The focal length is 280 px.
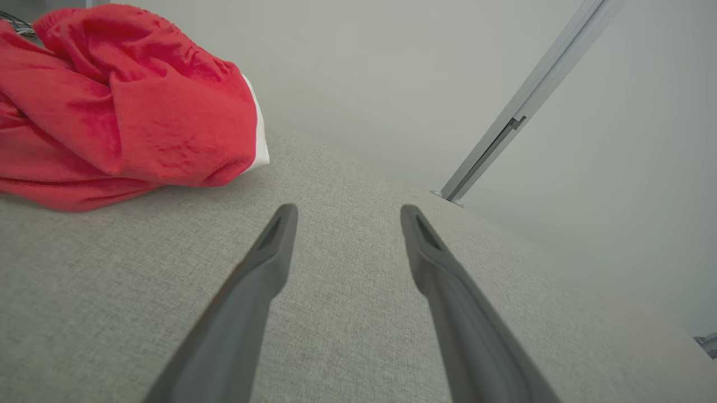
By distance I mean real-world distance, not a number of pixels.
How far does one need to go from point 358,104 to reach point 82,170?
0.565 m

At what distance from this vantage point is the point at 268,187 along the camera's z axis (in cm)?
27.5

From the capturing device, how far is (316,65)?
2.095 ft

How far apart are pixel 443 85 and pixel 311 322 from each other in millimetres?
586

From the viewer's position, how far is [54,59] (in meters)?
0.173

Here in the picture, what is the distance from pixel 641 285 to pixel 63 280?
49.12 inches

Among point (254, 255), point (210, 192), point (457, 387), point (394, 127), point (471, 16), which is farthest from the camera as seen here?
point (394, 127)

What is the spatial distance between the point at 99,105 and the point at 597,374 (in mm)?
476

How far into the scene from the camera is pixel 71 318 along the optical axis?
0.455 feet

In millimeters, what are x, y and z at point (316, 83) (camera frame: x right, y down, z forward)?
(-98, -269, 659)

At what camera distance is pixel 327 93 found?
667 mm

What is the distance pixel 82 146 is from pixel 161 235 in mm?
73

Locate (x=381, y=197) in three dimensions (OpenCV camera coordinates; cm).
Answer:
(3.2, 0.4, 35.3)

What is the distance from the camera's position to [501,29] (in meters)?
0.542

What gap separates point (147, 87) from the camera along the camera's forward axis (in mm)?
175

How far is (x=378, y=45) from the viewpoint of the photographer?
0.594 meters

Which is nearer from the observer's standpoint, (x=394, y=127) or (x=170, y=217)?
(x=170, y=217)

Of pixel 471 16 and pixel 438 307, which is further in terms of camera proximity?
pixel 471 16

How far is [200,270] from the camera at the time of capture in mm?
186

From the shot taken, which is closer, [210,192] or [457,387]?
[457,387]

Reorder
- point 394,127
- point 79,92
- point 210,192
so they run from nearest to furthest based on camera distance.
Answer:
point 79,92 < point 210,192 < point 394,127

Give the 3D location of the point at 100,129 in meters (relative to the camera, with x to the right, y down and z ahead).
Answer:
(-0.162, -0.042, 0.167)

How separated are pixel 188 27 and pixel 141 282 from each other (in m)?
0.704
